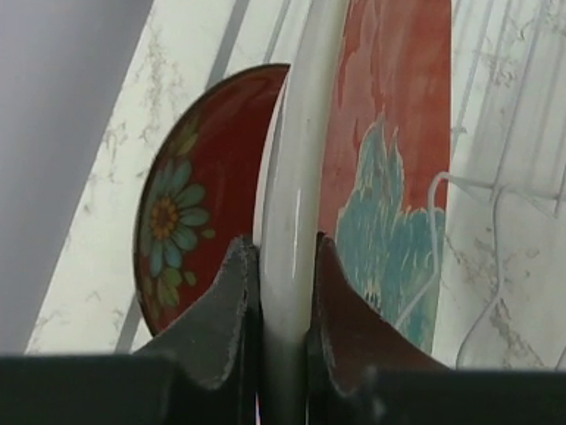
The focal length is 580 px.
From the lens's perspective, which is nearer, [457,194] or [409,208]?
[409,208]

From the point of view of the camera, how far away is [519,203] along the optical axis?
309 millimetres

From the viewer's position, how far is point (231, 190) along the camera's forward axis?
0.842 feet

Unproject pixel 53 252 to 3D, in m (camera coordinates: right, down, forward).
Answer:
(-0.206, 0.035, 0.523)

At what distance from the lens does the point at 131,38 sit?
54.8cm

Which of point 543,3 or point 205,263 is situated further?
point 543,3

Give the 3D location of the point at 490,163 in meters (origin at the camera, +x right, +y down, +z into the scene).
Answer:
(0.117, -0.027, 0.321)

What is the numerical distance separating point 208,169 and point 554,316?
7.34 inches

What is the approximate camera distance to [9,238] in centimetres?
49.0

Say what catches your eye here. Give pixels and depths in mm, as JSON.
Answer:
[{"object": "small dark red plate", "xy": [199, 194], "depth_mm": 252}]

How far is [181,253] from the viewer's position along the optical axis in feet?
0.831

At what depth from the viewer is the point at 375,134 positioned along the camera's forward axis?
199 millimetres

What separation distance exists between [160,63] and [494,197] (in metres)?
0.292

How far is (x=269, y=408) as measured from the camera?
0.328 ft

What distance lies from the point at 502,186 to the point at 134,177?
27.5 centimetres

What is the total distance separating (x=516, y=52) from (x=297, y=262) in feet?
0.917

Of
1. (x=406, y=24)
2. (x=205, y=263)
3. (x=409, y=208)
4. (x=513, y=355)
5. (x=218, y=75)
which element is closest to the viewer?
(x=406, y=24)

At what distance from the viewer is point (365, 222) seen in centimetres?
19.9
